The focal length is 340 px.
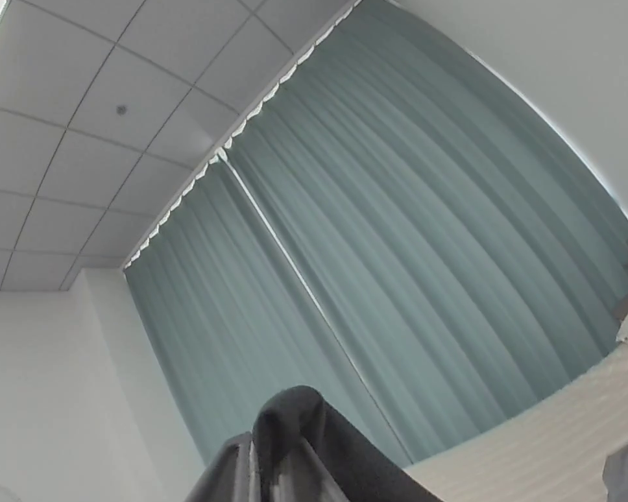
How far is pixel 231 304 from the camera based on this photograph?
244.8 cm

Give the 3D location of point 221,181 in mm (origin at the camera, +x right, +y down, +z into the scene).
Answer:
(-728, -558, 2594)

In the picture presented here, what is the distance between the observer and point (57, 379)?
2.205 m

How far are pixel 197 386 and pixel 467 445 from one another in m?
2.063

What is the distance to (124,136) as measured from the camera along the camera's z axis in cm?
198.4

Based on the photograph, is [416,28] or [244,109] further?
[244,109]

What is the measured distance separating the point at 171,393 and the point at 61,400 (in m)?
0.969

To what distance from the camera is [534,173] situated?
1661 millimetres

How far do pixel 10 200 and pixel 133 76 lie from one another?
1.219 m

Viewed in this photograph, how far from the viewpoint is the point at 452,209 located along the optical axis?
72.54 inches

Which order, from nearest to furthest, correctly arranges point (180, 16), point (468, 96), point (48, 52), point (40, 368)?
1. point (48, 52)
2. point (180, 16)
3. point (468, 96)
4. point (40, 368)

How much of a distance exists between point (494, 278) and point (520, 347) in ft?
1.260

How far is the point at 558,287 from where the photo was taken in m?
1.573

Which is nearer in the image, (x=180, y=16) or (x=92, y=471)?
(x=180, y=16)

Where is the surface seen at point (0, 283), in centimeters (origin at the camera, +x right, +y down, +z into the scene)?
(-273.9, 27.5, 216.4)

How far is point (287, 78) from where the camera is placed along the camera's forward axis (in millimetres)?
2390

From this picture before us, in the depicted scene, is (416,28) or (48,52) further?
(416,28)

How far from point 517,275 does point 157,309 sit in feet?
9.134

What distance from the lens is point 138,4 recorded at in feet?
4.491

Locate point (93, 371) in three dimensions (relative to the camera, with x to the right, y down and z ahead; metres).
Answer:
(-1.931, 1.087, 2.475)

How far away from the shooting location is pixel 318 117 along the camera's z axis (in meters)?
2.245

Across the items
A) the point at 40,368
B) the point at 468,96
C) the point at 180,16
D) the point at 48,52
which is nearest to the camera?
the point at 48,52

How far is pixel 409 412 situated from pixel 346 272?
91.2cm
